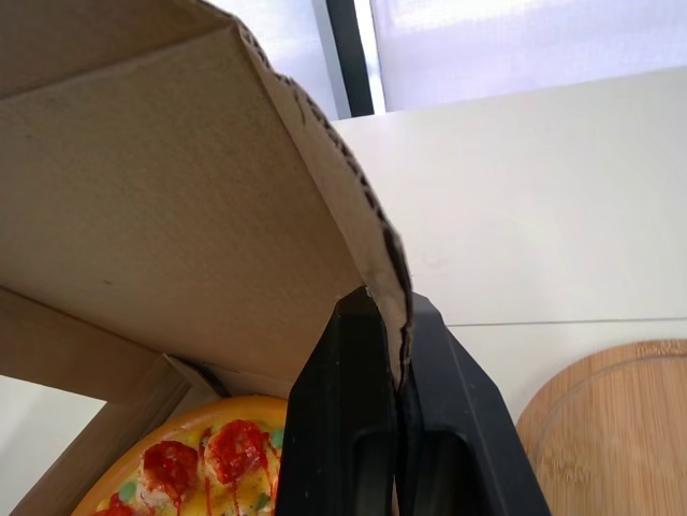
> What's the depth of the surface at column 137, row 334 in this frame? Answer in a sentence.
Along the camera's viewing axis, the surface at column 137, row 334 is 240 mm out.
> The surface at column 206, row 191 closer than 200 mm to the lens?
Yes
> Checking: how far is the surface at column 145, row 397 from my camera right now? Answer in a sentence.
The surface at column 145, row 397 appears at a camera distance of 262 mm.
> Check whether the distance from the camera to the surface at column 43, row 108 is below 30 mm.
No
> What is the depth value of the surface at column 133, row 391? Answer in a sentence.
From where the picture was taken, the surface at column 133, row 391 is about 256 mm away.
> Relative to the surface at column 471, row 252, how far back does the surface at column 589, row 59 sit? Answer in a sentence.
The surface at column 589, row 59 is more remote from the camera than the surface at column 471, row 252 by 322 mm.
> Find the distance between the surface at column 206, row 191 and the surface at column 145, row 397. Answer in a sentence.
The surface at column 206, row 191 and the surface at column 145, row 397 sit about 223 mm from each other.
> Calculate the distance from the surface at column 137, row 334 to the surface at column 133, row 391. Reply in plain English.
Straight-line distance, the surface at column 137, row 334 to the surface at column 133, row 391: 43 mm.
